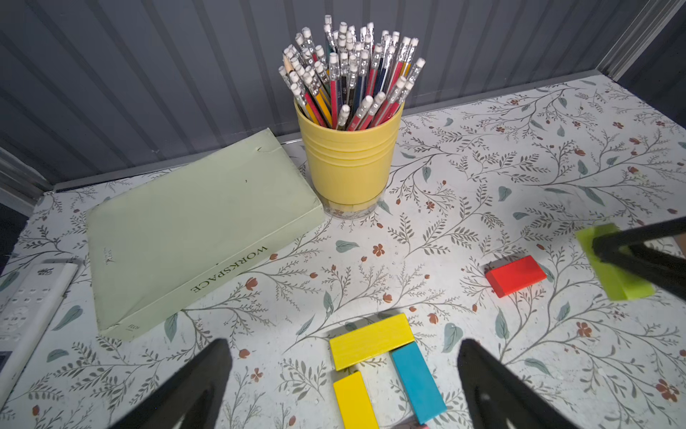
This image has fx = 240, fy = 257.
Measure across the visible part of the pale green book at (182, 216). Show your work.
Real size ≈ 17.9 cm
Edges: (161, 176), (220, 286)
Size in pixels = √((220 − 161)² + (286 − 176)²) = 125 px
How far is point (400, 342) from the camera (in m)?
0.26
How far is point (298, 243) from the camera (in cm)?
33.9
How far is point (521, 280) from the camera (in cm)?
28.6
